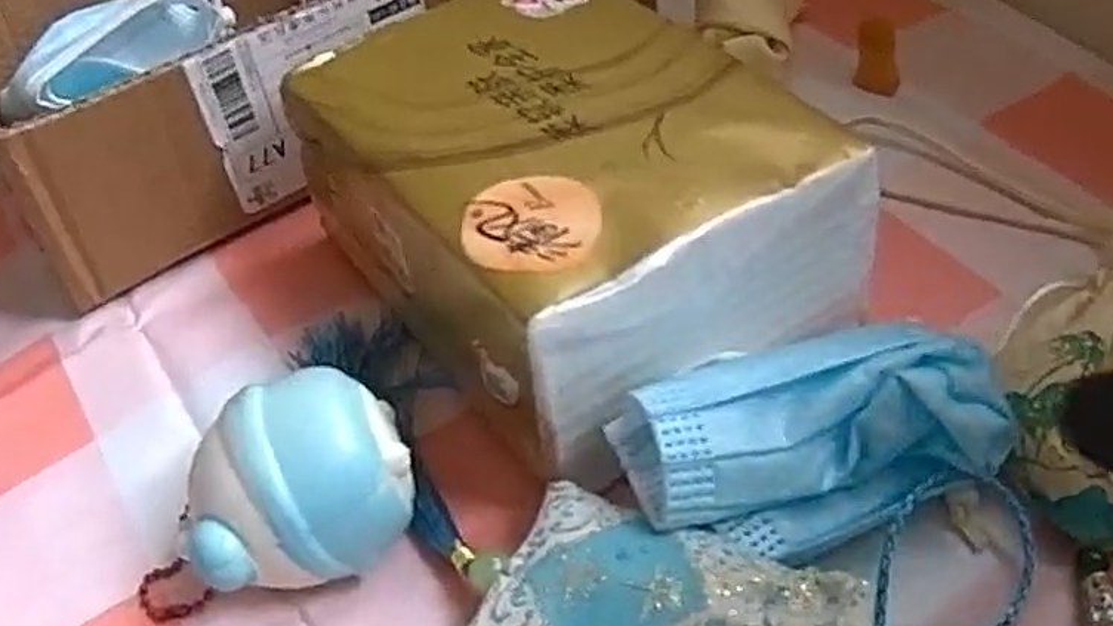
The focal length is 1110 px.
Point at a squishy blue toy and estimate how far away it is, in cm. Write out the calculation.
Position in the image: (298, 500)
Endpoints: (246, 385), (289, 590)
Apparent size = √((289 - 246)² + (590 - 385)²) = 209 px
True size ≈ 4.4 cm
Distance from the camera = focal length × true size / apparent size = 1110 × 4.4 / 209 = 23.4 cm
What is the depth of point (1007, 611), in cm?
21.4
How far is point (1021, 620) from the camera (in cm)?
21.2
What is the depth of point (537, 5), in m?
0.286
